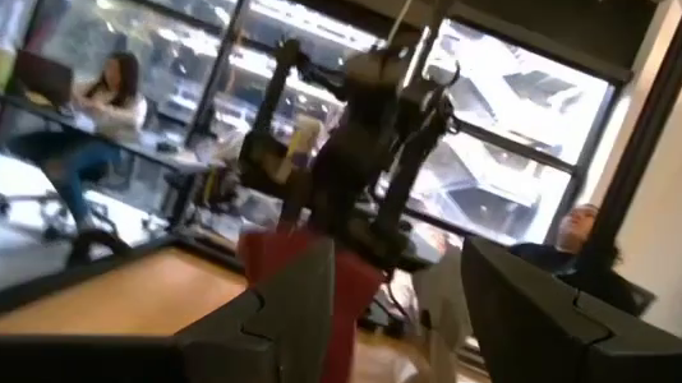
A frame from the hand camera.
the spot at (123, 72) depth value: 116 in
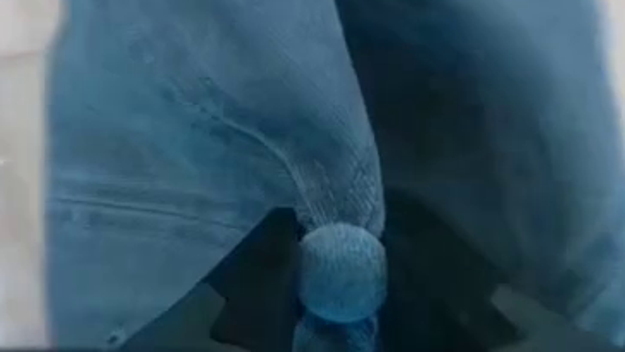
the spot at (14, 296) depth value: 11 in
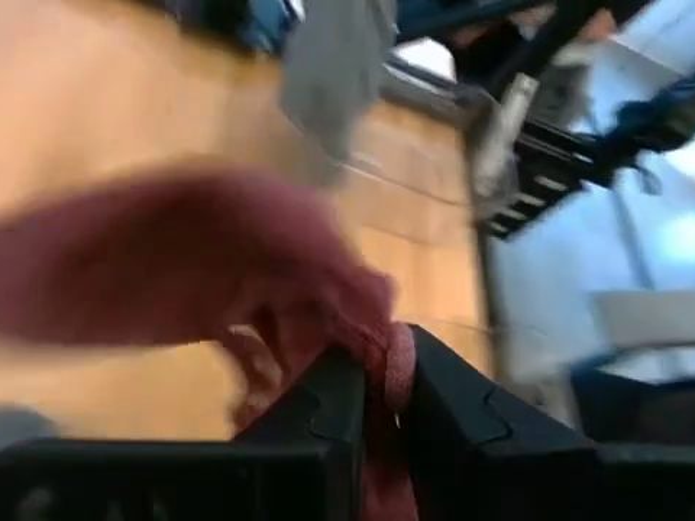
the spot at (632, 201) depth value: 94 in
